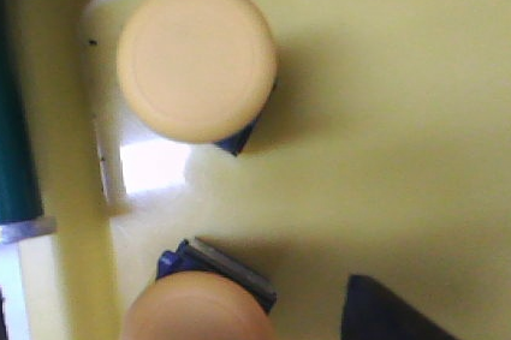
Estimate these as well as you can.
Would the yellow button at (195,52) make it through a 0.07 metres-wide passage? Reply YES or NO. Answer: YES.
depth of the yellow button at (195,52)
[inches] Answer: 5.7
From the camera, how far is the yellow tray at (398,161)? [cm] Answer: 21.2
